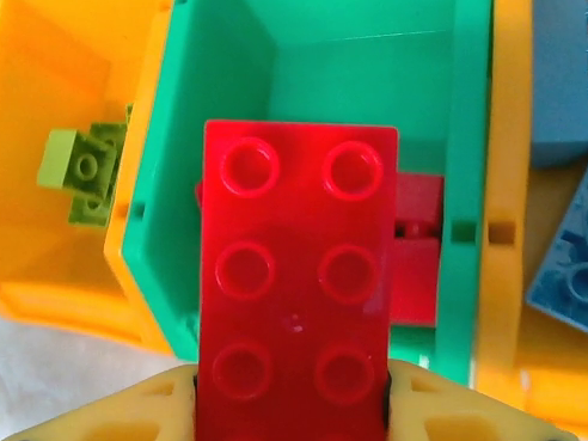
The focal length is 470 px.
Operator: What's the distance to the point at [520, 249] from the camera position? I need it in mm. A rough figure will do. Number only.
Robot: 124
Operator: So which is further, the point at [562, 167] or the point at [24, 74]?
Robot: point at [24, 74]
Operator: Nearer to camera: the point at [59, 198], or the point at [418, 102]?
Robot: point at [418, 102]
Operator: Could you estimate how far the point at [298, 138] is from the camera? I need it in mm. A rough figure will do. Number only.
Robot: 75
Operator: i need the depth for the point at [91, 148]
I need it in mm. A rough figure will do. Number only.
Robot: 254
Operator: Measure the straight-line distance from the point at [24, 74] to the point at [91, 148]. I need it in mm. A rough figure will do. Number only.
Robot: 51
